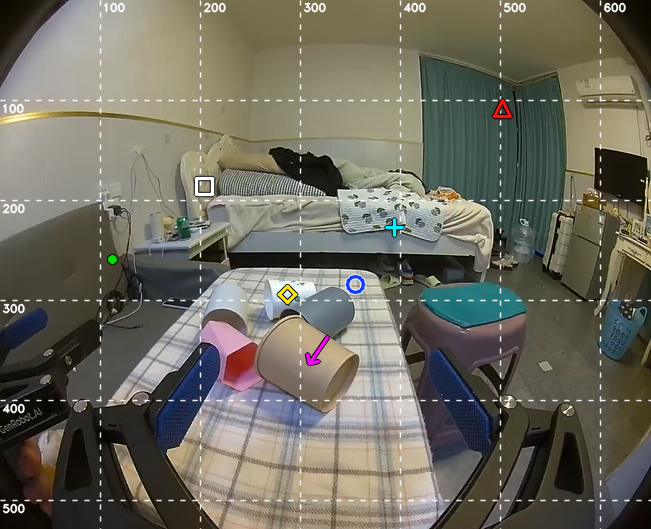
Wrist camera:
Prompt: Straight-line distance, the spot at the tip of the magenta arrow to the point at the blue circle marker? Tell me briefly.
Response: Roughly 34.5 cm in a straight line.

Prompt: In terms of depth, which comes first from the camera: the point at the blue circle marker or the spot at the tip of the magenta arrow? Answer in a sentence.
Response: The spot at the tip of the magenta arrow is nearer.

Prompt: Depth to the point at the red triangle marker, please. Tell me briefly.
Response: Depth: 227.9 cm.

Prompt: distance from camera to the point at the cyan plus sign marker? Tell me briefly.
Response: 150.0 cm, roughly.

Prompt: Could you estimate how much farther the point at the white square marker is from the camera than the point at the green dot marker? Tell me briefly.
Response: 78.4 cm farther.

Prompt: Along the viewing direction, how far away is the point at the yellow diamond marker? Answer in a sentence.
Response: The depth is 41.1 cm.

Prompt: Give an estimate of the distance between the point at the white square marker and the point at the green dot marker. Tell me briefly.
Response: Close to 96.1 cm.

